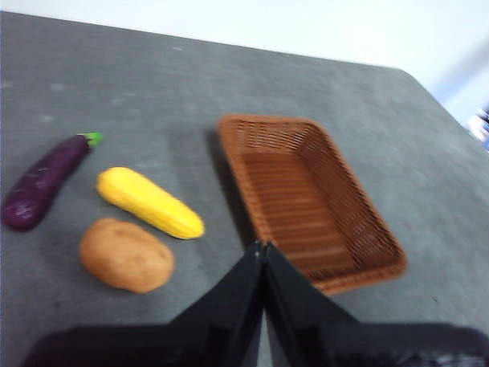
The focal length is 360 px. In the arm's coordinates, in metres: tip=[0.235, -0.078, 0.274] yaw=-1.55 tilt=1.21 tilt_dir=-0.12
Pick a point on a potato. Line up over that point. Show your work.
Potato: at (124, 255)
Where the gripper would land: below the image
Offset right in the image ≈ -0.062 m
Offset up in the image ≈ 0.126 m
Image right, in the arm's axes = (cos(yaw), sin(yaw)) = (cos(-1.55), sin(-1.55)) = (0.021, -1.000)
Image up, in the arm's axes = (-sin(yaw), cos(yaw)) = (1.000, 0.021)
Move = offset right · image right + offset up · image up = -0.062 · (0.021, -1.000) + 0.126 · (1.000, 0.021) = (0.125, 0.065) m
Goal = tip + move = (0.235, -0.078) + (0.125, 0.065) = (0.360, -0.013) m
Distance to move = √(0.125² + 0.065²) = 0.141 m
Lined up before the move (within 0.02 m)? 0.141 ≥ 0.02, so no
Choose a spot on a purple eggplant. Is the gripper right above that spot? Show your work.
Purple eggplant: at (27, 203)
Where the gripper would land: below the image
Offset right in the image ≈ -0.167 m
Offset up in the image ≈ 0.176 m
Image right, in the arm's axes = (cos(yaw), sin(yaw)) = (cos(-1.55), sin(-1.55)) = (0.021, -1.000)
Image up, in the arm's axes = (-sin(yaw), cos(yaw)) = (1.000, 0.021)
Move = offset right · image right + offset up · image up = -0.167 · (0.021, -1.000) + 0.176 · (1.000, 0.021) = (0.172, 0.171) m
Goal = tip + move = (0.235, -0.078) + (0.172, 0.171) = (0.407, 0.093) m
Distance to move = √(0.172² + 0.171²) = 0.243 m
Lined up (within 0.02 m)? 0.243 ≥ 0.02, so no
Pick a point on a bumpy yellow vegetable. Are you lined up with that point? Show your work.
Bumpy yellow vegetable: at (124, 187)
Where the gripper would land: below the image
Offset right in the image ≈ -0.086 m
Offset up in the image ≈ 0.221 m
Image right, in the arm's axes = (cos(yaw), sin(yaw)) = (cos(-1.55), sin(-1.55)) = (0.021, -1.000)
Image up, in the arm's axes = (-sin(yaw), cos(yaw)) = (1.000, 0.021)
Move = offset right · image right + offset up · image up = -0.086 · (0.021, -1.000) + 0.221 · (1.000, 0.021) = (0.219, 0.091) m
Goal = tip + move = (0.235, -0.078) + (0.219, 0.091) = (0.454, 0.013) m
Distance to move = √(0.219² + 0.091²) = 0.237 m
Lined up (within 0.02 m)? 0.237 ≥ 0.02, so no
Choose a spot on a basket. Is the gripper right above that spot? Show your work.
Basket: at (309, 207)
Where the gripper would land: below the image
Offset right in the image ≈ 0.168 m
Offset up in the image ≈ 0.300 m
Image right, in the arm's axes = (cos(yaw), sin(yaw)) = (cos(-1.55), sin(-1.55)) = (0.021, -1.000)
Image up, in the arm's axes = (-sin(yaw), cos(yaw)) = (1.000, 0.021)
Move = offset right · image right + offset up · image up = 0.168 · (0.021, -1.000) + 0.300 · (1.000, 0.021) = (0.304, -0.162) m
Goal = tip + move = (0.235, -0.078) + (0.304, -0.162) = (0.539, -0.240) m
Distance to move = √(0.304² + (-0.162)²) = 0.344 m
Lined up (within 0.02 m)? 0.344 ≥ 0.02, so no
